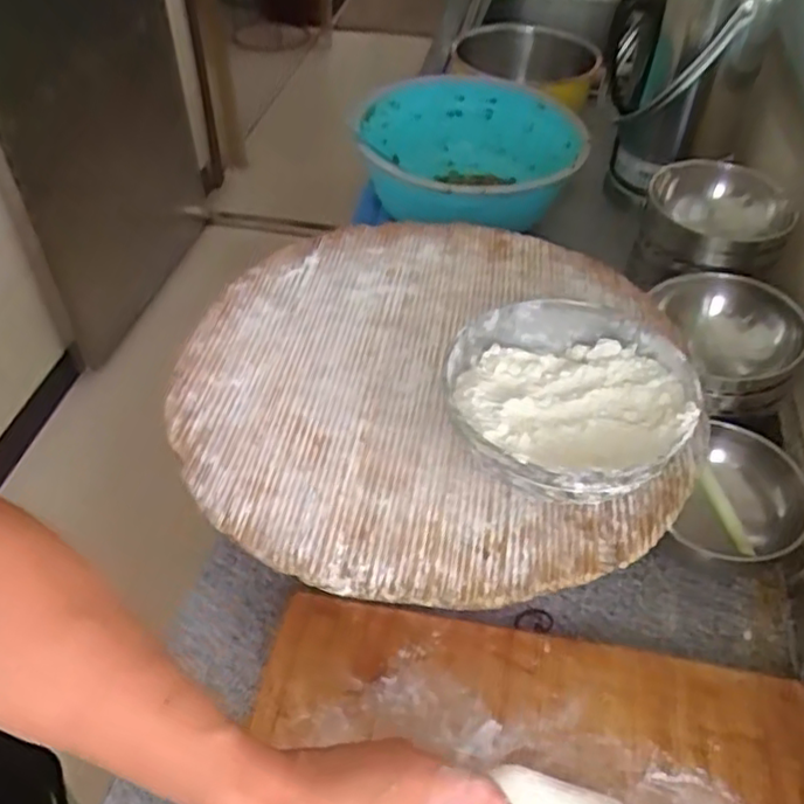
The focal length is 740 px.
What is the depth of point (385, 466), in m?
0.601
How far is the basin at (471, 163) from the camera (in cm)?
98.2
